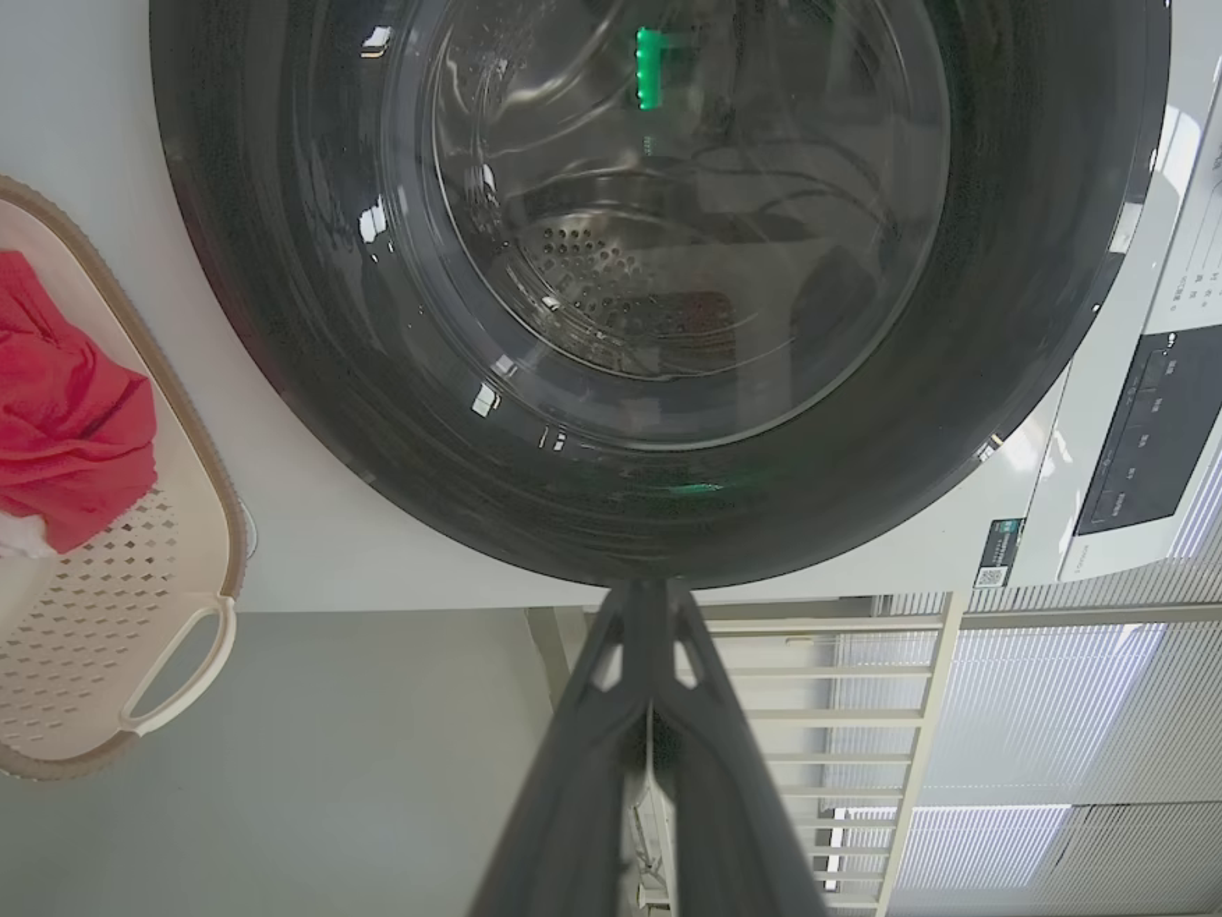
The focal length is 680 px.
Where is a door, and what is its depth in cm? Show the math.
Location: (312, 347)
Opposite edges: (216, 294), (1090, 294)
Span in pixels = 1090 − 216 = 874 px
Real span ≈ 45.8 cm
Distance = focal length × real span / span in pixels = 680 × 45.8 / 874 = 35.6 cm
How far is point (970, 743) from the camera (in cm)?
200.6
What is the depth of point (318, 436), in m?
0.411
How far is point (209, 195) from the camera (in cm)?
33.6
